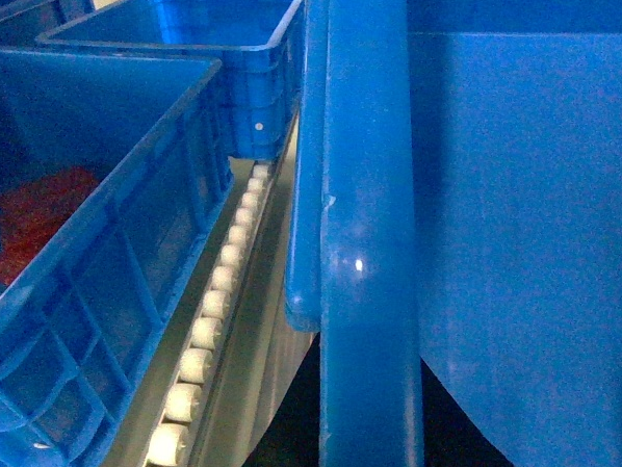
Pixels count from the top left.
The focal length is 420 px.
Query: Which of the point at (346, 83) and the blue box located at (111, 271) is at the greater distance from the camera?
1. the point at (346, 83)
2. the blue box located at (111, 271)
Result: 2
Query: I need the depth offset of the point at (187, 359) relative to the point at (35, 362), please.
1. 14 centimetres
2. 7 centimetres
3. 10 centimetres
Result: 1
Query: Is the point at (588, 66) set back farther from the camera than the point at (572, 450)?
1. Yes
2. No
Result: 1
